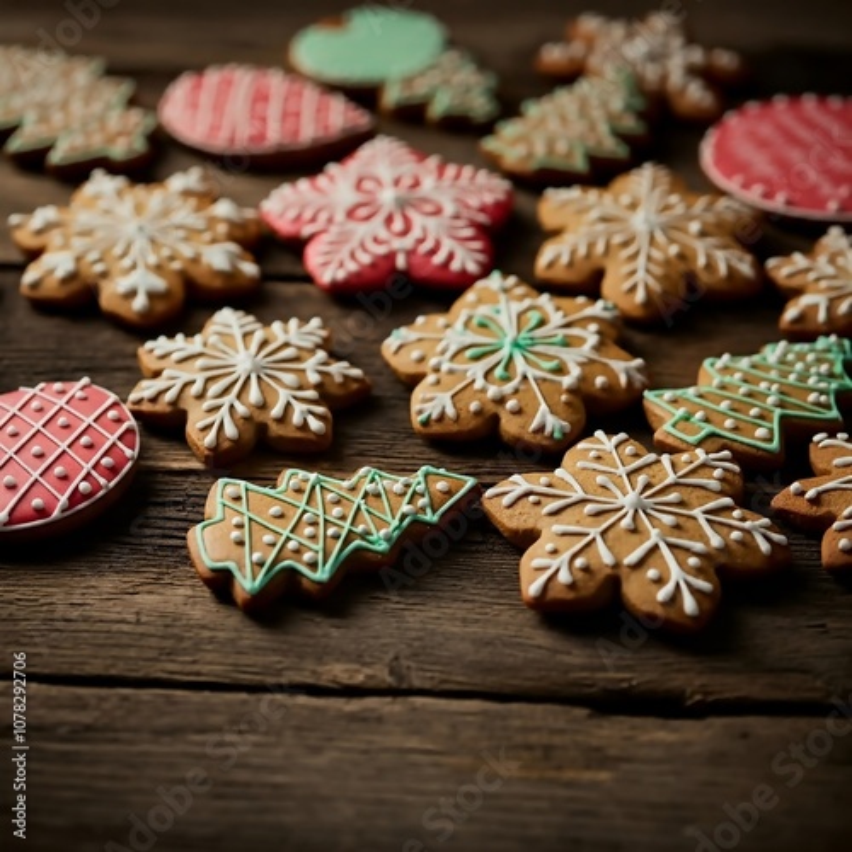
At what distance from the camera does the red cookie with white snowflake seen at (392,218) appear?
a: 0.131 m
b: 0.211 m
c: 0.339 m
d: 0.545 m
d

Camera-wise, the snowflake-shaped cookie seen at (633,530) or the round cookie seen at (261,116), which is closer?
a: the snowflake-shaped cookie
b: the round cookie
a

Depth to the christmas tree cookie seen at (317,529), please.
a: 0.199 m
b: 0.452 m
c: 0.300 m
b

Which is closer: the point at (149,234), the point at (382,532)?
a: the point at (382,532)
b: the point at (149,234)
a

